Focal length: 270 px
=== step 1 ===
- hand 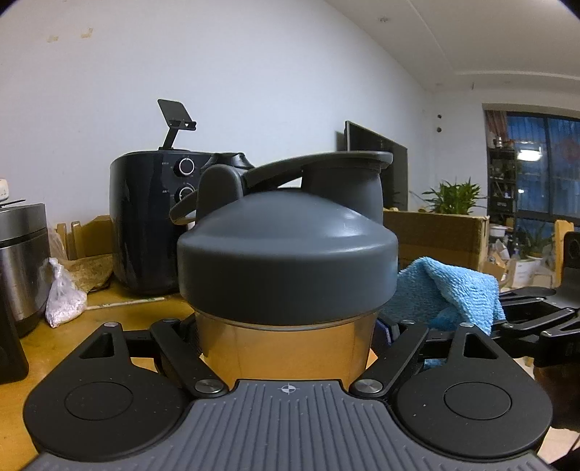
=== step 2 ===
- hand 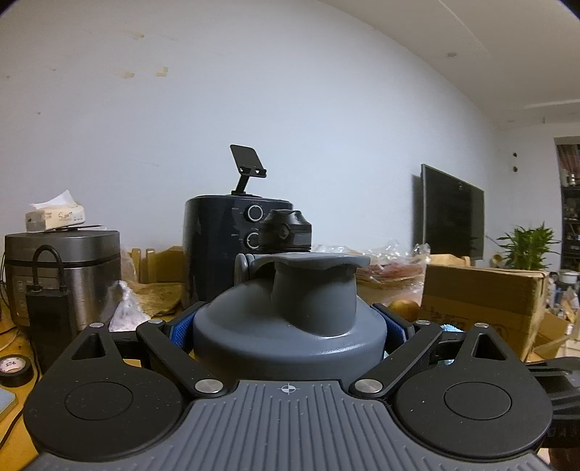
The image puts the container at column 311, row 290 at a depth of 8.7 cm.
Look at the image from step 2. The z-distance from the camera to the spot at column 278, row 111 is 106.9 cm.
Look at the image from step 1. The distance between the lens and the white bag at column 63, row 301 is 35.2 cm.
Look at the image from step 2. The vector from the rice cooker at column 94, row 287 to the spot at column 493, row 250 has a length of 287.8 cm.
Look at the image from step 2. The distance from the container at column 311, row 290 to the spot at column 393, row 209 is 145.1 cm.
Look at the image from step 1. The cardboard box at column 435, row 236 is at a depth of 42.2 cm.
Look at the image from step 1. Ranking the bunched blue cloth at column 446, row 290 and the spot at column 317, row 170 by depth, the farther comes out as the bunched blue cloth at column 446, row 290.
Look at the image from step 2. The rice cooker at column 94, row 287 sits 39.6 cm from the camera.
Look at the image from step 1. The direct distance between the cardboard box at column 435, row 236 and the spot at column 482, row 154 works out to 303.7 cm.
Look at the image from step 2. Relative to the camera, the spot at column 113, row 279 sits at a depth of 48.8 cm.
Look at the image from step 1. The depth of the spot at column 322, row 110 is 142.2 cm.
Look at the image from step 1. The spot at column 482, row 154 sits 242.8 cm from the camera.
